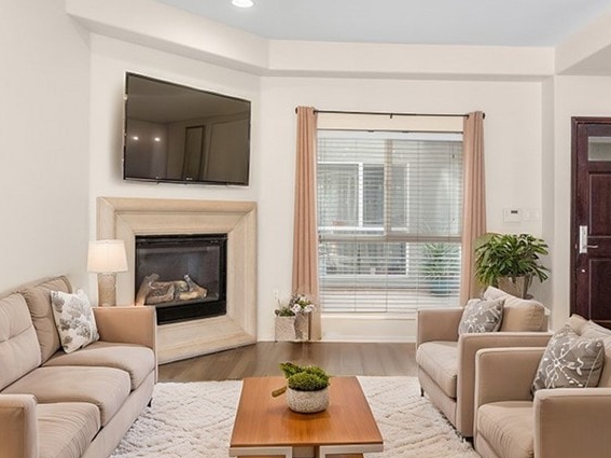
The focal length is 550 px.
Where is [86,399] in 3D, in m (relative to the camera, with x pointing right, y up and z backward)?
(-1.06, -0.83, -2.82)

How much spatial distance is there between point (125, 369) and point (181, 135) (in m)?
2.41

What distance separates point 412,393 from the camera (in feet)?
13.5

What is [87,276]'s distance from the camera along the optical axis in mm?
4707

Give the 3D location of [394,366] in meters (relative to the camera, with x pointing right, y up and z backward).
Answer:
(0.81, -1.23, -4.91)

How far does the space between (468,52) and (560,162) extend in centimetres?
149

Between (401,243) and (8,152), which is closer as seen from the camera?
(8,152)

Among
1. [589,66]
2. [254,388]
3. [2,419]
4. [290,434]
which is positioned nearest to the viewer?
[2,419]

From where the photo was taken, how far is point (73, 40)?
4.42m

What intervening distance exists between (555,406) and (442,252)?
3869mm

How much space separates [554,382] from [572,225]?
341cm

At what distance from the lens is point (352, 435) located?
243 centimetres

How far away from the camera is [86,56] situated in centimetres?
463

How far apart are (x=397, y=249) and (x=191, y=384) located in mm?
2631

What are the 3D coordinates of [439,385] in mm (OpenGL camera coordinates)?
(862, -997, -3491)

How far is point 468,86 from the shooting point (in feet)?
19.1

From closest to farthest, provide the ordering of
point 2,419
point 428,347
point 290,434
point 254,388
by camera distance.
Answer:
point 2,419 < point 290,434 < point 254,388 < point 428,347

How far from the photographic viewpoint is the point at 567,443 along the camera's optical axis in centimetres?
213

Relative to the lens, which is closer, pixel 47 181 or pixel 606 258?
pixel 47 181

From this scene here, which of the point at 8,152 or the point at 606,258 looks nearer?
the point at 8,152

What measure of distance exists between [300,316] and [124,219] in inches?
78.9

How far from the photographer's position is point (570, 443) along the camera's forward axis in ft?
6.98

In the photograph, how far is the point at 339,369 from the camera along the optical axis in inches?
191
